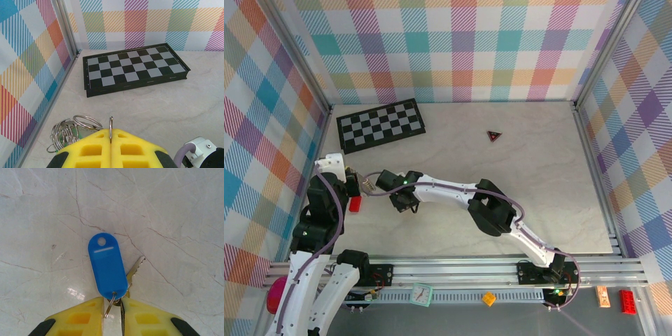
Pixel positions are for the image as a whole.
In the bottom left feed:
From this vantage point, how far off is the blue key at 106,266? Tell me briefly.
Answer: Close to 94 mm.
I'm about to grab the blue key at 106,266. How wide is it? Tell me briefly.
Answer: 21 mm, roughly.
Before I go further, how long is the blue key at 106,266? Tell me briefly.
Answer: close to 47 mm
